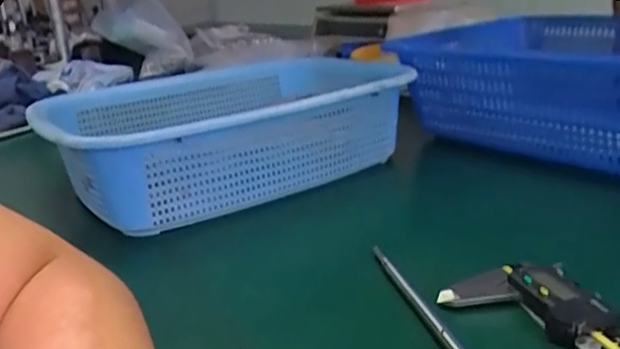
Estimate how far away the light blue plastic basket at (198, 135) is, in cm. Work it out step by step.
Opposite edges: (41, 136), (417, 72)
Real size ≈ 36.9 cm
Apparent size = sqrt((417 - 41)^2 + (136 - 72)^2) = 381 px
Focal length ≈ 570 px
Depth = focal length * real size / apparent size = 570 * 36.9 / 381 = 55.2 cm
